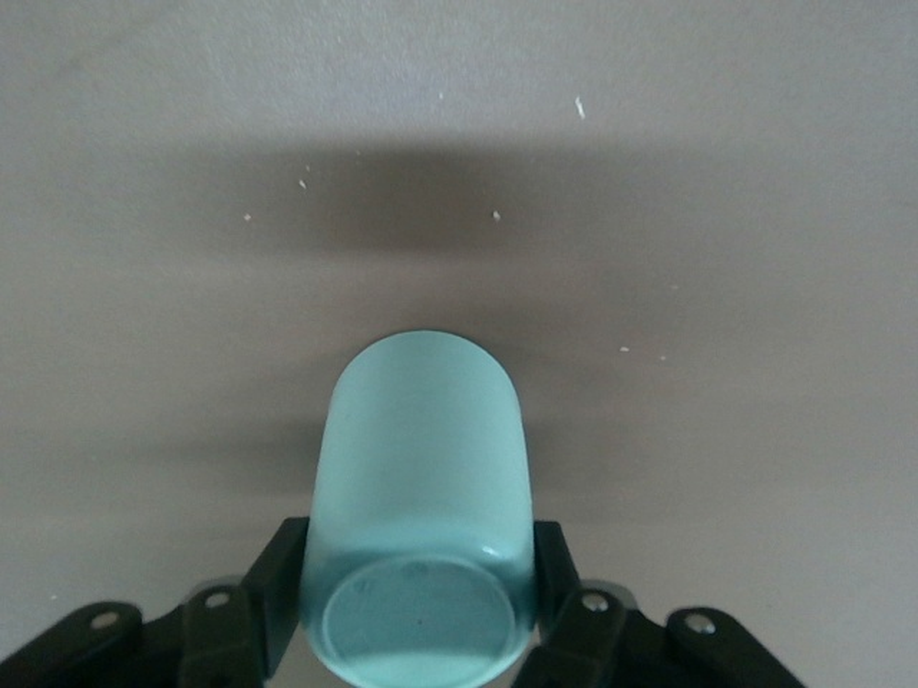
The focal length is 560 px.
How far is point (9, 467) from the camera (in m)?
0.198
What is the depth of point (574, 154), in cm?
16.6
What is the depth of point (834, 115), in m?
0.166
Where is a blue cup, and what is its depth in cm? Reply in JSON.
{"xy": [419, 588], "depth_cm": 12.2}
